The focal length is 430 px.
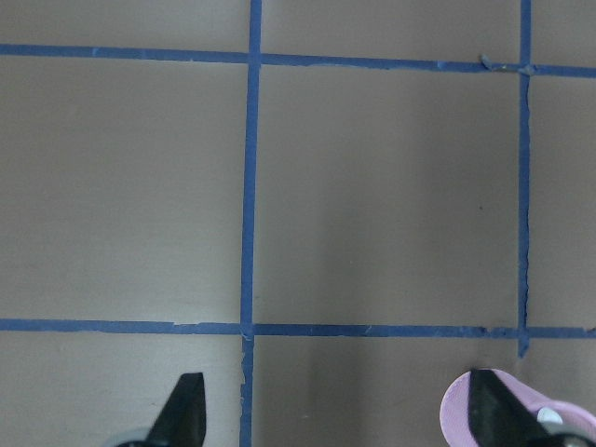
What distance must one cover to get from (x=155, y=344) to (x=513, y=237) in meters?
0.328

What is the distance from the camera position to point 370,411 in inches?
14.72

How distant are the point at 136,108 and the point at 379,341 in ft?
0.971

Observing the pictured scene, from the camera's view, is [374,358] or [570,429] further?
[374,358]

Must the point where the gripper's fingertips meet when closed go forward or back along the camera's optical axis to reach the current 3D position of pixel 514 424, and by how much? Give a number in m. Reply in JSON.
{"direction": "back", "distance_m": 0.047}

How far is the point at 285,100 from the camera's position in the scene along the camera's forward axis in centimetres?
38.6

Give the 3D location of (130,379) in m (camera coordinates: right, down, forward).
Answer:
(-0.145, 0.132, 0.370)

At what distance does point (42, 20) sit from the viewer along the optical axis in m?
0.384

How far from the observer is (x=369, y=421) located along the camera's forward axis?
373mm

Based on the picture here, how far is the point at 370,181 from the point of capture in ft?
1.260

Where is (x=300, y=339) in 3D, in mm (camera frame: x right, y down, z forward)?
(0, 99, 375)

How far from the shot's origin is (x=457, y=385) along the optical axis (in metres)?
0.370

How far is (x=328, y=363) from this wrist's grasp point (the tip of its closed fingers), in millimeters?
224

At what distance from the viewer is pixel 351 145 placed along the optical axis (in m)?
0.385

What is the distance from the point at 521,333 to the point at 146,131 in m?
0.375

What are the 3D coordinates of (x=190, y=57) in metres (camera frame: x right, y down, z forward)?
(-0.098, -0.150, 0.385)

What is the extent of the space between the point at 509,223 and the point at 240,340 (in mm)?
260

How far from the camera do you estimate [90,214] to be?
0.376m

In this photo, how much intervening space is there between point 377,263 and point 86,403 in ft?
0.912

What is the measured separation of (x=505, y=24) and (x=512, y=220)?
180 mm

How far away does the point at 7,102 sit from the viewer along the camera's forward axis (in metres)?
0.380

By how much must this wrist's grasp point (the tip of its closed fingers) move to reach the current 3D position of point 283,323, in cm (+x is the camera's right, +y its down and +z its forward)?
(-2.7, 2.8, 21.5)

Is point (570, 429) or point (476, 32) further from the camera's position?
point (476, 32)

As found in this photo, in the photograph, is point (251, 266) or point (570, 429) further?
point (251, 266)

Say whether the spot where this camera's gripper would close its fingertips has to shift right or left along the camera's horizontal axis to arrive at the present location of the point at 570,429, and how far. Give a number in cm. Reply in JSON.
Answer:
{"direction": "right", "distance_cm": 17.0}
